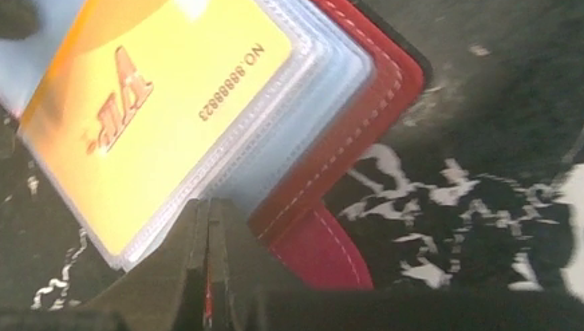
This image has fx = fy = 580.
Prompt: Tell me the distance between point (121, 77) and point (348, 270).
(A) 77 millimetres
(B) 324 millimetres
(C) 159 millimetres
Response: A

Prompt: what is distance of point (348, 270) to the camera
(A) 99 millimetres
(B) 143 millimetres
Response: B

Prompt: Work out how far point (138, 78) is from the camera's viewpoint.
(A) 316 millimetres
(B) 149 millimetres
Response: B

